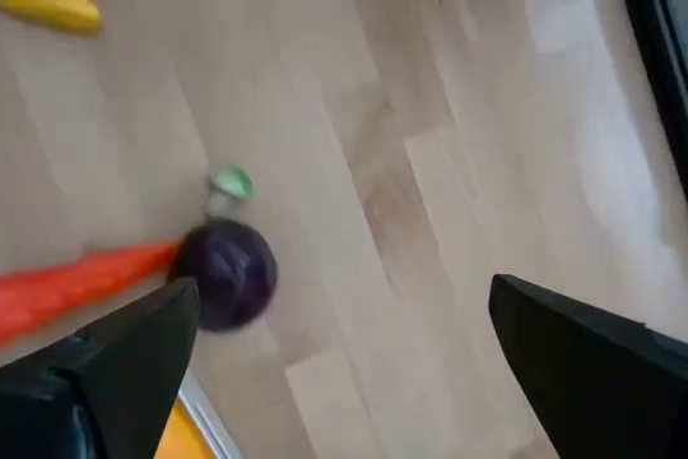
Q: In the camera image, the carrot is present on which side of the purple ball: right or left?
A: left
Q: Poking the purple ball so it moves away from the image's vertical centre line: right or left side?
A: right
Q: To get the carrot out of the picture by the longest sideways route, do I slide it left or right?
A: right
